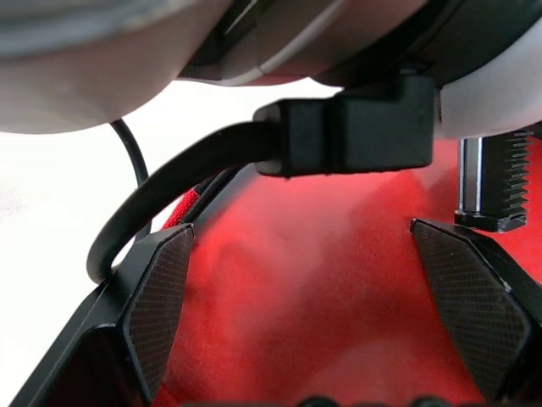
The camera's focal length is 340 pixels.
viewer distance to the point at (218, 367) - 9.1 centimetres
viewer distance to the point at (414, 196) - 11.0 centimetres
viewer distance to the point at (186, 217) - 11.3 centimetres
